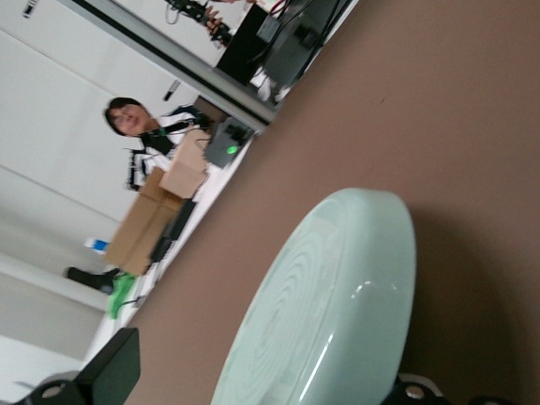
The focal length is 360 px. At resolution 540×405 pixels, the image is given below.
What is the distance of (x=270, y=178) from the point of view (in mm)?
455

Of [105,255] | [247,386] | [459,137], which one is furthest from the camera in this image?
[105,255]

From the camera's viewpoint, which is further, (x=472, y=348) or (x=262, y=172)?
(x=262, y=172)

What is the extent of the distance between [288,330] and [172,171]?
894 mm

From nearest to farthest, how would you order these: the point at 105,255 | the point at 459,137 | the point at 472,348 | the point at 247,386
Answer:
1. the point at 472,348
2. the point at 247,386
3. the point at 459,137
4. the point at 105,255

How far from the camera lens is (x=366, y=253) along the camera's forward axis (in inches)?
4.95

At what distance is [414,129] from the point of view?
24.0 centimetres

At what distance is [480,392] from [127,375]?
0.129 m

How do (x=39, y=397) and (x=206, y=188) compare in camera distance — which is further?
(x=206, y=188)

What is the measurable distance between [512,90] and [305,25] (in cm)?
47.8

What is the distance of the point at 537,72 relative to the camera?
0.574 ft

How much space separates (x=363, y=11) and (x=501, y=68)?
319 mm

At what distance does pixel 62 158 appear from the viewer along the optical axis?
2.358 metres

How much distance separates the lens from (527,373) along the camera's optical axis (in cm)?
11.9

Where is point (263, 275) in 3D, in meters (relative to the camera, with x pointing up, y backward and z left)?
(-0.066, -0.332, 0.006)

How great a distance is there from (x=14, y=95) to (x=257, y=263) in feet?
8.006

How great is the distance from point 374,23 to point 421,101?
203 mm

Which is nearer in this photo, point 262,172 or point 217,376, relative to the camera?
point 217,376

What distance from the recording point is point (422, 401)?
99 millimetres

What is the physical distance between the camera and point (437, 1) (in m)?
0.301

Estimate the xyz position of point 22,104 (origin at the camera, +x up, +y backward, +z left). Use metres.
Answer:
(0.592, -2.171, 1.493)

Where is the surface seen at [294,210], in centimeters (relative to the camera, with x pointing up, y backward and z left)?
(-0.7, -34.4, -2.3)

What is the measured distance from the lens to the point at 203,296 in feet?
1.478
